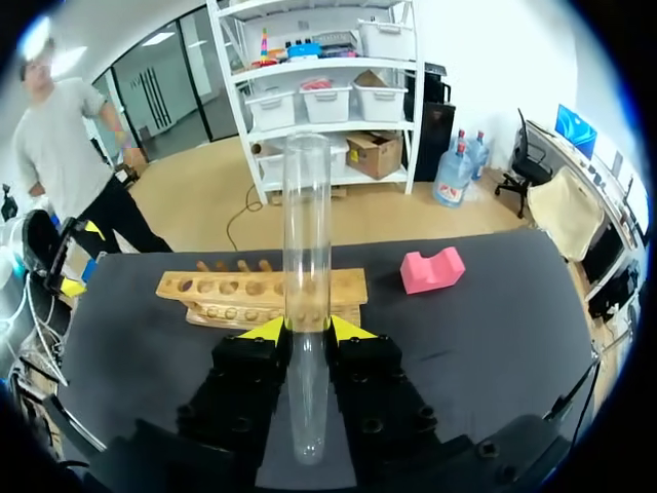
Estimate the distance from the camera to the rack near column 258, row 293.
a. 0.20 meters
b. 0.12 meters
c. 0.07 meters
a
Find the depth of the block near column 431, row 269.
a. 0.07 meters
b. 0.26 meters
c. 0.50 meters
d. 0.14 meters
b
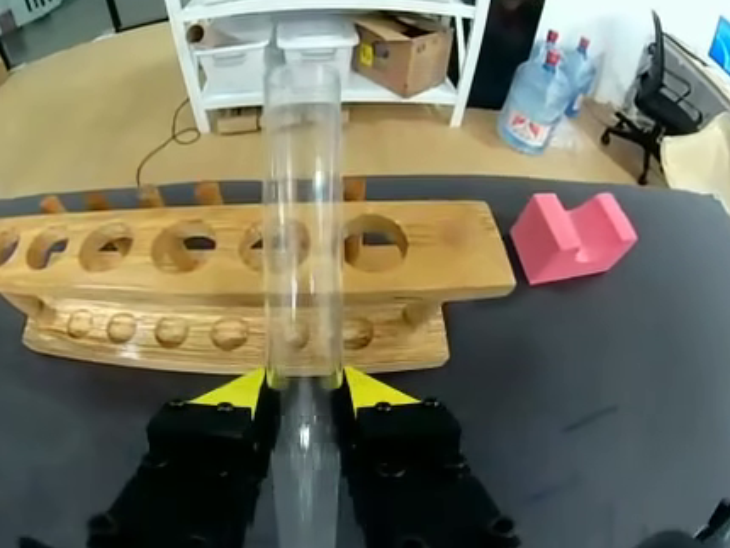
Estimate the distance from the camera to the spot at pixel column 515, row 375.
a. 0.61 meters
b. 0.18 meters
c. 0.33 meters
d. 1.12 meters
b
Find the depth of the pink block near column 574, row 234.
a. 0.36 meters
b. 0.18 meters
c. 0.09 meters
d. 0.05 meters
b
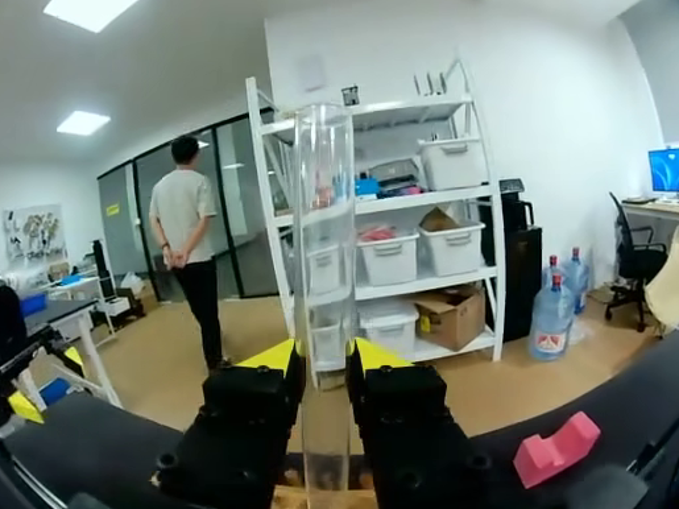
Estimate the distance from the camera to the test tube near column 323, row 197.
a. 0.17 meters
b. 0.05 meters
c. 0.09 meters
c
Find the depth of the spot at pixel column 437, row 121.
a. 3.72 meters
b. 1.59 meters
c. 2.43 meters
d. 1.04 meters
b
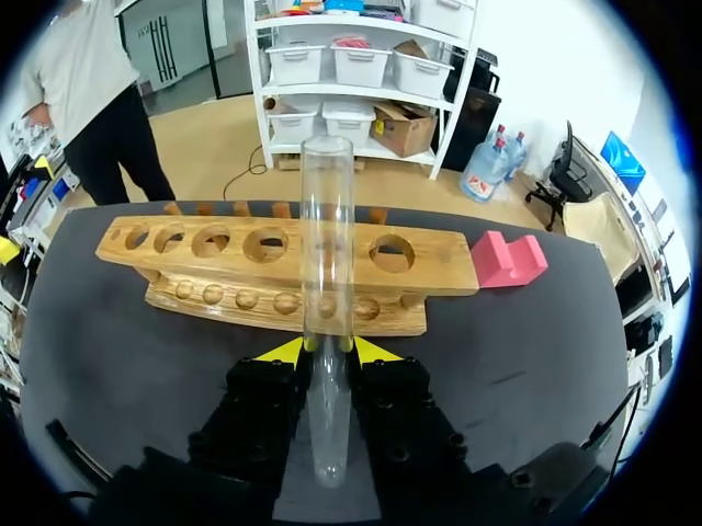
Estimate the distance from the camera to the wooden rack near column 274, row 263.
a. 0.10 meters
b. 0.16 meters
a
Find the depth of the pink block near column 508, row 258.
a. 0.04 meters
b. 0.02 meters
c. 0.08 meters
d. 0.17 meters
d
